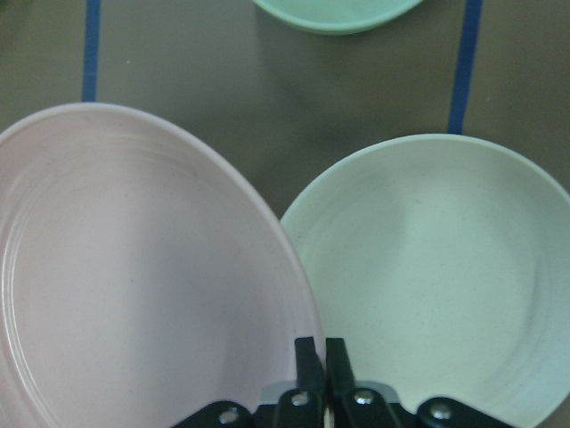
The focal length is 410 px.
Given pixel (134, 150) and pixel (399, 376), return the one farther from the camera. pixel (399, 376)
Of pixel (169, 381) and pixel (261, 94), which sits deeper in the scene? pixel (261, 94)
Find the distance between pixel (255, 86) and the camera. around 9.6 inches
